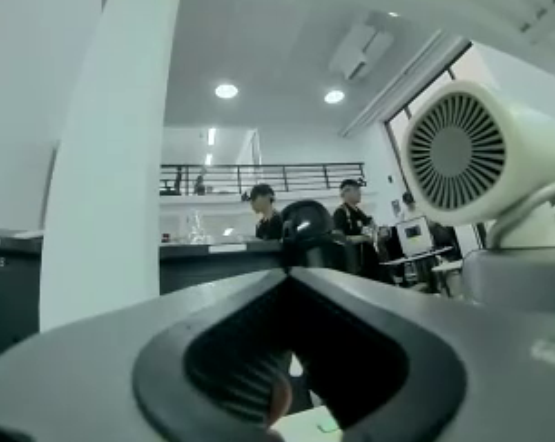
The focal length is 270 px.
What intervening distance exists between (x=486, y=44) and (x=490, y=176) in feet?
9.545

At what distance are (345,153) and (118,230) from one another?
726.3 cm

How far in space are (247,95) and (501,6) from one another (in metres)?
5.276

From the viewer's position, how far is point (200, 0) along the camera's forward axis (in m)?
3.487

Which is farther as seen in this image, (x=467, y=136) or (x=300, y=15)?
(x=300, y=15)

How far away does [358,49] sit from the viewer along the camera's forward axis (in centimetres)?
481.0

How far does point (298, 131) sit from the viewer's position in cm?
695.0

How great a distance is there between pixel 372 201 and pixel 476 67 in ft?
13.144

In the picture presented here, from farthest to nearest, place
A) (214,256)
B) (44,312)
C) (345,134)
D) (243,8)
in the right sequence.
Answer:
(345,134)
(243,8)
(214,256)
(44,312)

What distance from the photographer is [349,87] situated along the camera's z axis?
5.959 metres

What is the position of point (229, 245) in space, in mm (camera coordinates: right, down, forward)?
(-171, 91, 1003)

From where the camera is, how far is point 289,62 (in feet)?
16.656

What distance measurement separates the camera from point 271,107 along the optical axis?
6369mm

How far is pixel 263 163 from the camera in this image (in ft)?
21.387

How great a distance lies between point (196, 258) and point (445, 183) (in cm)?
95.2

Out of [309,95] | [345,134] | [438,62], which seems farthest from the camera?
[345,134]

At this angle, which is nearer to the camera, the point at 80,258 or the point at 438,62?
the point at 80,258

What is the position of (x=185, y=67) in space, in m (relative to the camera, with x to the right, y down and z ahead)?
(-1.934, -3.074, 4.845)

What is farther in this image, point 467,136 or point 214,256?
point 214,256

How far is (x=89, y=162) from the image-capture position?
54.0 centimetres

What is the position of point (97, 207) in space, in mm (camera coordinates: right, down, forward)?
(-384, -11, 533)

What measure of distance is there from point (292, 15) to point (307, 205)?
4492mm

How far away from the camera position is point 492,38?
1.713 metres
